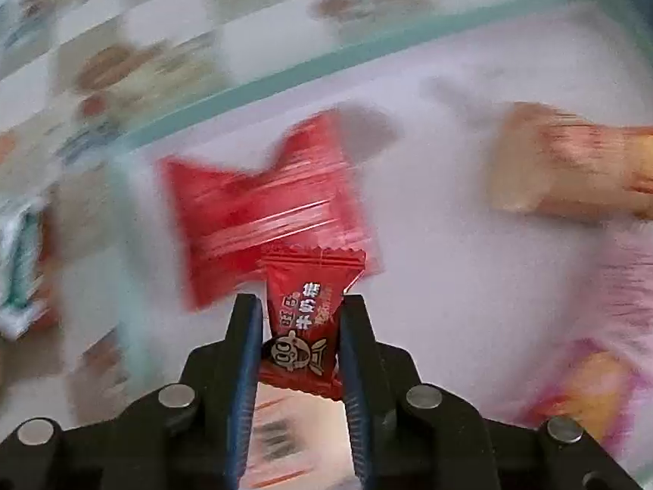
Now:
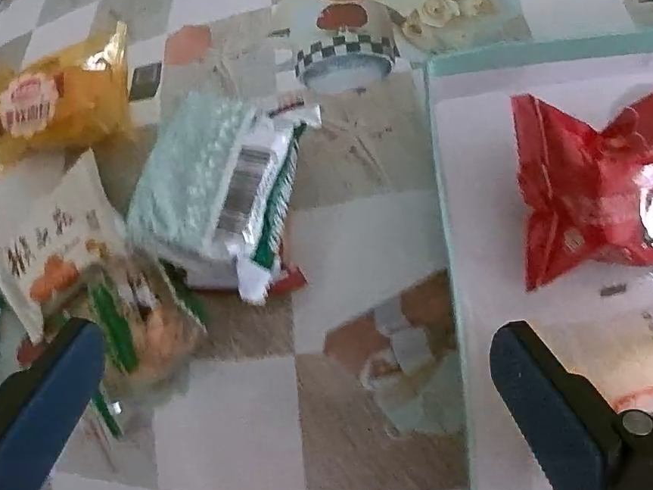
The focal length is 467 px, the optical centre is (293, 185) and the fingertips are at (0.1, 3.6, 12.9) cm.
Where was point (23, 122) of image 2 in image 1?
out of view
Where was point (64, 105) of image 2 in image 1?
out of view
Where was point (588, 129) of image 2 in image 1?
[235, 170]
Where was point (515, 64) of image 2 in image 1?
[191, 124]
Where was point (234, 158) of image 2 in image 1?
out of view
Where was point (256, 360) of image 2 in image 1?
[43, 379]
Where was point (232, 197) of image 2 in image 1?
out of view
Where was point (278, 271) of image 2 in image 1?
[34, 314]
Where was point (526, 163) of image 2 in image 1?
[173, 212]
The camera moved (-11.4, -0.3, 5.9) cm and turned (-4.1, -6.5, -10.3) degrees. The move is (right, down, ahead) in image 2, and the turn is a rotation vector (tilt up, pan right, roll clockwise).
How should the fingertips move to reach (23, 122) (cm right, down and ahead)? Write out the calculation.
Match in image 1: out of view, so can't triangulate
Depth by eye ≈ 22.0 cm
Right of the camera ≈ -14.6 cm
Down from the camera ≈ -3.4 cm
From the fingertips = (right, down, depth) − fingertips = (-14.6, -3.4, 22.0) − (0.1, 3.6, 12.9) = (-14.7, -7.0, 9.1) cm
Between the fingers? no
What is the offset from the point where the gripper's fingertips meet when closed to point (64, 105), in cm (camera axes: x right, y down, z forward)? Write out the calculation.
Match in image 1: out of view, so can't triangulate
Depth by eye ≈ 21.9 cm
Right of the camera ≈ -11.9 cm
Down from the camera ≈ -4.1 cm
From the fingertips = (right, down, depth) − fingertips = (-11.9, -4.1, 21.9) − (0.1, 3.6, 12.9) = (-12.0, -7.7, 9.0) cm
Between the fingers? no
